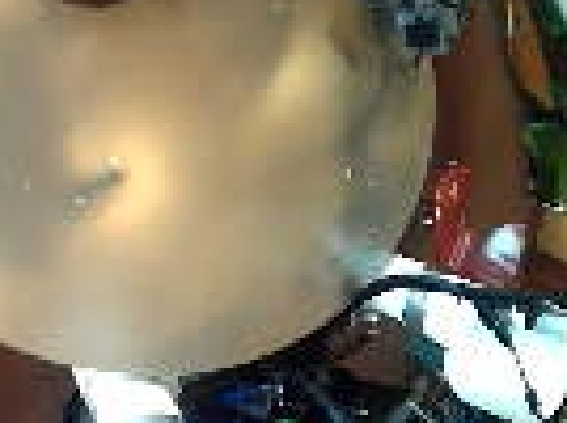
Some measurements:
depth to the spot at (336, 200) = 43.6 centimetres
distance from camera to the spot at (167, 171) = 28.3 centimetres
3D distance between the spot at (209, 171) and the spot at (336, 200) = 18.4 centimetres
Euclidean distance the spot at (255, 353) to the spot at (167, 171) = 25.3 centimetres
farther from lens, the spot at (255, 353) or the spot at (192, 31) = the spot at (255, 353)
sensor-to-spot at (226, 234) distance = 33.5 centimetres
